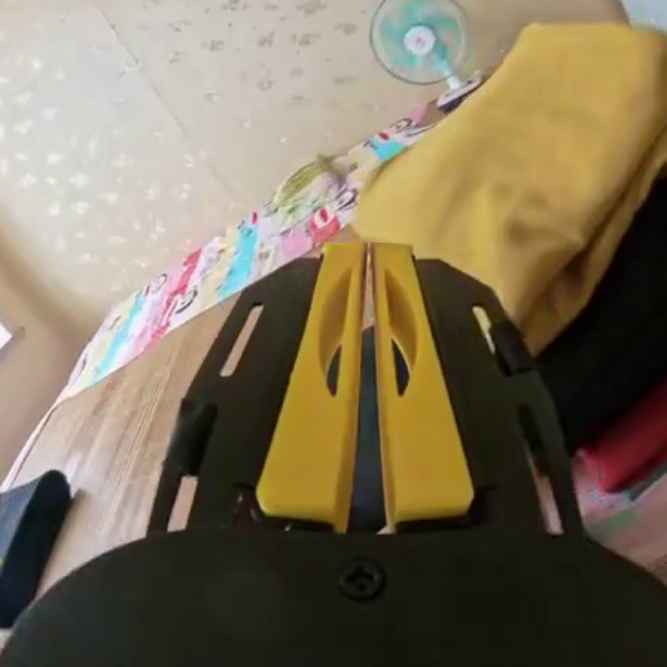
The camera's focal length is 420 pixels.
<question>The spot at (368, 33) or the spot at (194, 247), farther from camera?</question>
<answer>The spot at (194, 247).</answer>
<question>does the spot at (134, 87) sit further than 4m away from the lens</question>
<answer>No.</answer>
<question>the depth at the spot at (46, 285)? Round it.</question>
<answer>2.2m.</answer>
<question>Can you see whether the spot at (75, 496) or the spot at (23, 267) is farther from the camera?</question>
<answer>The spot at (23, 267).</answer>
